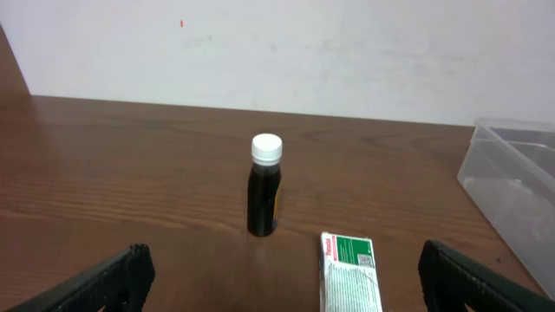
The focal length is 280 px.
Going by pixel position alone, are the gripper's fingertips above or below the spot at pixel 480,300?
Above

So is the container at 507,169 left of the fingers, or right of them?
Right

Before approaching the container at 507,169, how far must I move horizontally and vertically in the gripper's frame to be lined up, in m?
0.277 m to the right, 0.091 m down

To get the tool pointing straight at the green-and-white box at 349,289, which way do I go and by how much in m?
0.059 m to the right, 0.131 m down

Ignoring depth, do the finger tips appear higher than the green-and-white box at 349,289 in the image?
Yes

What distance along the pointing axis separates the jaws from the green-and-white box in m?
0.091 m

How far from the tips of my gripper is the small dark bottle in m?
0.186 m

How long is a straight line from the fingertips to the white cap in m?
0.184 m

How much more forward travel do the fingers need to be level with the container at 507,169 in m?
0.227 m

